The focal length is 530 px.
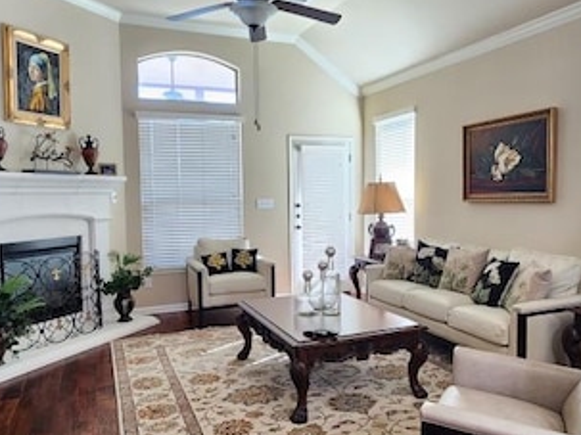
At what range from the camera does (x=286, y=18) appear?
5919mm

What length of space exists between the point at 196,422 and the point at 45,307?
2316mm

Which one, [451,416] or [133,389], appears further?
[133,389]

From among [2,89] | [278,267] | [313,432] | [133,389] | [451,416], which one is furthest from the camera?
[278,267]

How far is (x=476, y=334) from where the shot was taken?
3702 millimetres

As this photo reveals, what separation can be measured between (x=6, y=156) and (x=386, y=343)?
3.53 metres

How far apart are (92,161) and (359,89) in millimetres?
3528

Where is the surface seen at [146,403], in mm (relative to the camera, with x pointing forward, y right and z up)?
(3391, -925, -1209)

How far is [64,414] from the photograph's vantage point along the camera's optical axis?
128 inches

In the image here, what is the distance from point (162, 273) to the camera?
19.7ft

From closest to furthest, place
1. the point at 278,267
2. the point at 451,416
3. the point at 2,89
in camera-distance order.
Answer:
the point at 451,416 → the point at 2,89 → the point at 278,267

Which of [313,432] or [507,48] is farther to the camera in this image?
[507,48]

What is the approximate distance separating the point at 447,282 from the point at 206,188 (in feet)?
9.85

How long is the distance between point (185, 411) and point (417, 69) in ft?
14.3

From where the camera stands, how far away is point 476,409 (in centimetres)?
208

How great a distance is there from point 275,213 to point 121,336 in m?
2.39

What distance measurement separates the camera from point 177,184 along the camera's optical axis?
6.05 meters

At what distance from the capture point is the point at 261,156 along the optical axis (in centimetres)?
642

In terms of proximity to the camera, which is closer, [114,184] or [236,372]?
[236,372]

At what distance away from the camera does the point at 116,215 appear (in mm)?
5676

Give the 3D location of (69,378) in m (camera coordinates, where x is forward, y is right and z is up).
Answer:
(3.90, -1.62, -1.20)

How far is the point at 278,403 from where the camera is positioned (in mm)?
3291

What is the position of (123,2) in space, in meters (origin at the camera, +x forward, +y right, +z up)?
(5.34, -1.64, 2.12)
